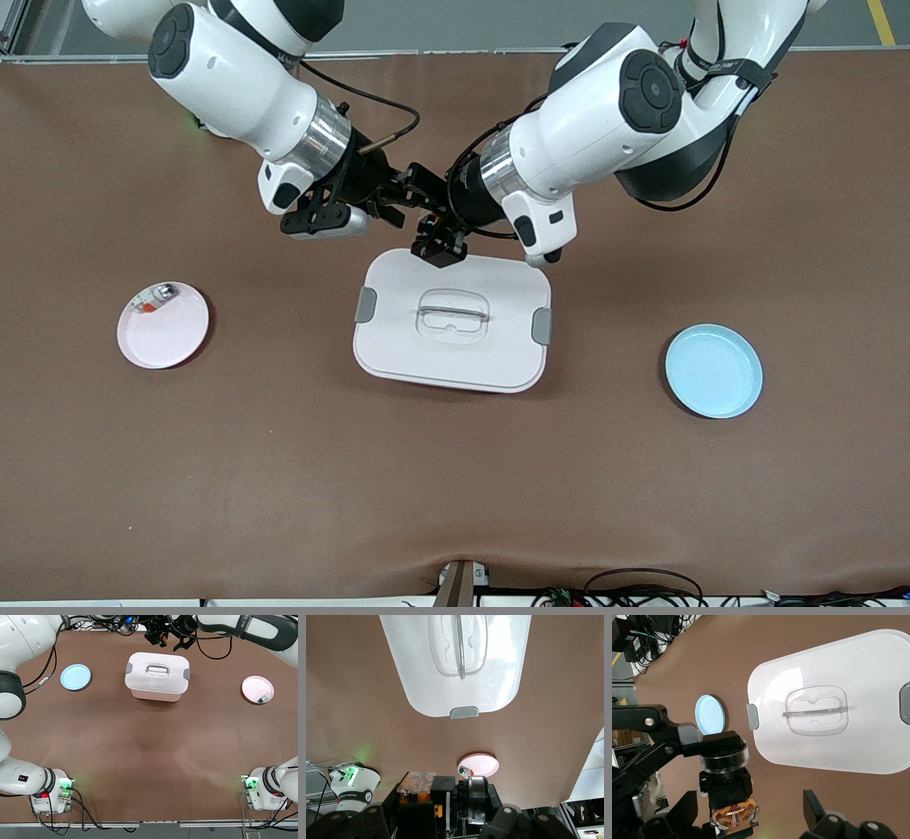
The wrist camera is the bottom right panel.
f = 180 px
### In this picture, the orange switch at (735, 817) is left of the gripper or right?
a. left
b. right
a.

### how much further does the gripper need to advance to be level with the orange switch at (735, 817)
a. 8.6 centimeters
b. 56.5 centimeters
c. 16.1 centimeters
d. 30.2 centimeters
a.

